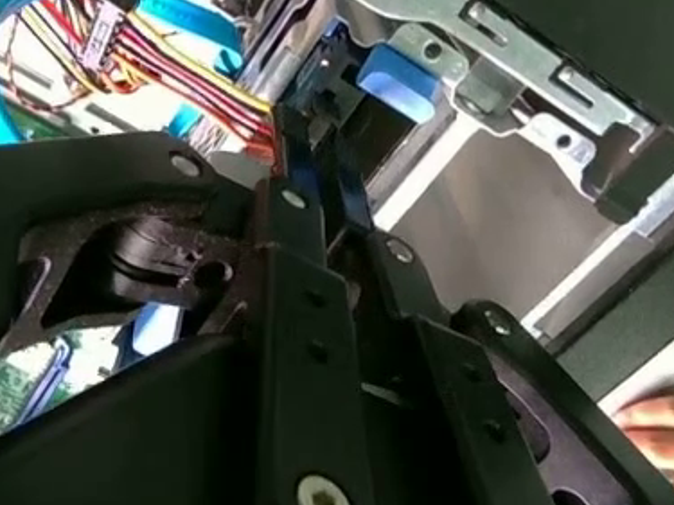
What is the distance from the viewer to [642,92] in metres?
0.136

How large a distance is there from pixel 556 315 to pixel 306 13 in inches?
3.75

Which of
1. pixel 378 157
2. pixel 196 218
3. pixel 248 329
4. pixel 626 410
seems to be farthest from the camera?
pixel 626 410

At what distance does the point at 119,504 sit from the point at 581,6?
110 mm

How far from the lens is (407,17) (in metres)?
0.130

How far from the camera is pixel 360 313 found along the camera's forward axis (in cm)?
11.8

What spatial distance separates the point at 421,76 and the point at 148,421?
0.320 ft

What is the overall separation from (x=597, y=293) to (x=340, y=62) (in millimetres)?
77

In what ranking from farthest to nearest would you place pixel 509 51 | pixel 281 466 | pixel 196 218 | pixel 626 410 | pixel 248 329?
pixel 626 410 → pixel 509 51 → pixel 196 218 → pixel 248 329 → pixel 281 466

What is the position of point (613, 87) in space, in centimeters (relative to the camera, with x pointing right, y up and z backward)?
(5.1, 3.1, -13.6)

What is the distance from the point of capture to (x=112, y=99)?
297mm

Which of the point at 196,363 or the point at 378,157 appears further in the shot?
the point at 378,157

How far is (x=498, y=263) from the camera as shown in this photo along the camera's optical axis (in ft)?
0.739

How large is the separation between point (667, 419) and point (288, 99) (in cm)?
33.8

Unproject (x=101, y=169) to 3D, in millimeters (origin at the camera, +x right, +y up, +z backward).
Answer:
(-33, 12, -97)

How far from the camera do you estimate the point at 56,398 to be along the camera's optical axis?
37.9cm

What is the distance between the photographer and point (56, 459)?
0.209ft

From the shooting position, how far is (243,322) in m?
0.093

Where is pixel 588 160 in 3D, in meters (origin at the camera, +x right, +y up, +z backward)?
(0.054, 0.020, -0.159)

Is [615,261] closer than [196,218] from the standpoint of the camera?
No

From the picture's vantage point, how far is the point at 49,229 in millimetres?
87

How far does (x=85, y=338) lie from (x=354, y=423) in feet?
1.026
